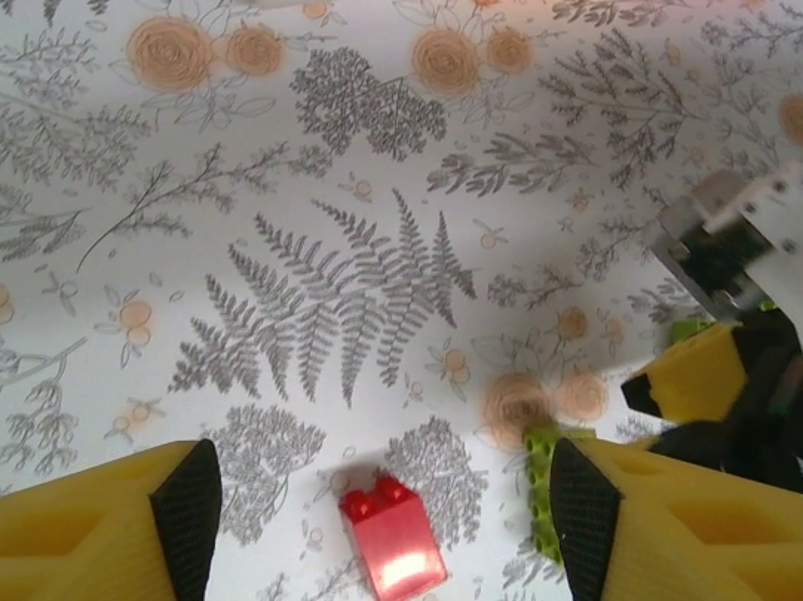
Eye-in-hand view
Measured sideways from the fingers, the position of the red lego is 0.007 meters to the right.
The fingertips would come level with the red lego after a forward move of 0.094 meters.
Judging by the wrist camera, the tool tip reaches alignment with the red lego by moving down.
